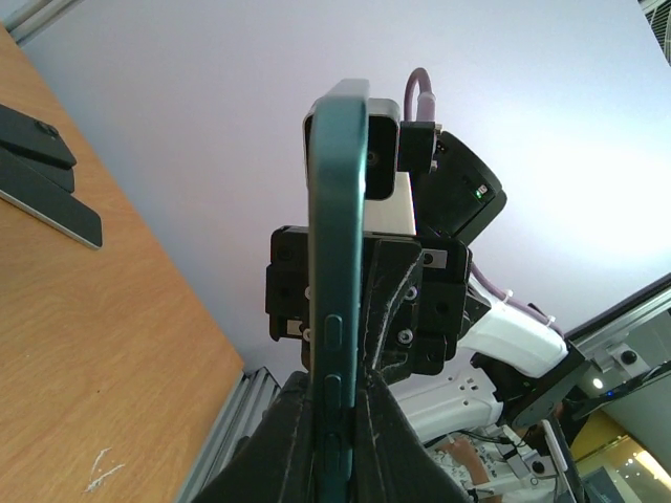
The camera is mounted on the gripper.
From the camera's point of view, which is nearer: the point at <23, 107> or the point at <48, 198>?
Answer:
The point at <48, 198>
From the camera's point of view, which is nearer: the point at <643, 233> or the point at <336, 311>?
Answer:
The point at <336, 311>
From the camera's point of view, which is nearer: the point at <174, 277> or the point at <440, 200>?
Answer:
The point at <440, 200>
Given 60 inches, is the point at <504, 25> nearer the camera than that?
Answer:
Yes
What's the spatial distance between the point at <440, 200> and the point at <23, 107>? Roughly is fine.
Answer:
24 inches
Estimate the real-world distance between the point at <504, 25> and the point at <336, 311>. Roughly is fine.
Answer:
31 inches
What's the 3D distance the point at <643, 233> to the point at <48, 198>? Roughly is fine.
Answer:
37 inches
